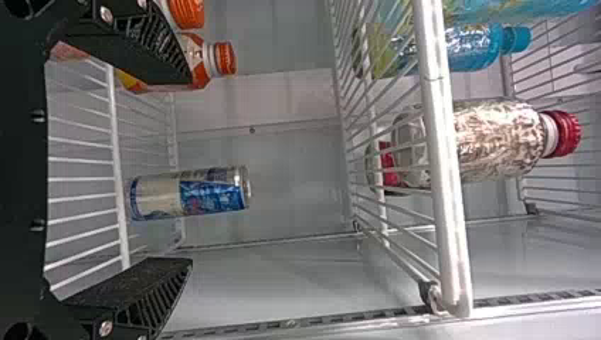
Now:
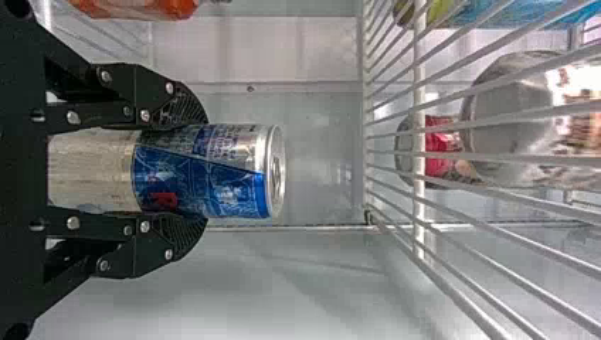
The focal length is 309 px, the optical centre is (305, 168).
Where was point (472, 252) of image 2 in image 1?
[404, 230]
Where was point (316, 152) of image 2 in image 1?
[310, 176]
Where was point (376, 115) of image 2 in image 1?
[353, 143]
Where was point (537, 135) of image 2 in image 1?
[421, 153]
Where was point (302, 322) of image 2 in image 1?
[300, 291]
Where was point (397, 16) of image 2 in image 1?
[356, 70]
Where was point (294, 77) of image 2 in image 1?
[286, 118]
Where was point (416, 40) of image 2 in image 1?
[366, 91]
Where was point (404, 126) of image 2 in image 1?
[368, 151]
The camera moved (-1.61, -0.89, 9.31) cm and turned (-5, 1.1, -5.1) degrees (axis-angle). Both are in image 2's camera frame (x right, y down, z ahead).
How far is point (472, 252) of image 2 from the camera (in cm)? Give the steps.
Match in image 1: (404, 230)
Lens distortion: small
Corrected for the turn = (404, 230) rotated by (5, -1.1, 5.1) degrees = (392, 210)
Shift in x = 392 - 472 = -80 px
Pixels from centre = 392 - 305 = 87 px
Depth = (focal length × move right - pixels from centre × move ahead) / shift = (309 × (-1.61) - 87 × 9.31) / (-80) = (-497.49 - 809.97) / (-80) = -1307.46 / (-80) = 16.3 cm
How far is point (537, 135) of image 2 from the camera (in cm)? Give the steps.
Match in image 1: (421, 153)
Lens distortion: small
Corrected for the turn = (421, 153) rotated by (5, -1.1, 5.1) degrees = (417, 136)
Shift in x = 417 - 537 = -120 px
Pixels from centre = 417 - 305 = 112 px
Depth = (focal length × move right - pixels from centre × move ahead) / shift = (309 × (-1.61) - 112 × 9.31) / (-120) = (-497.49 - 1042.72) / (-120) = -1540.21 / (-120) = 12.8 cm
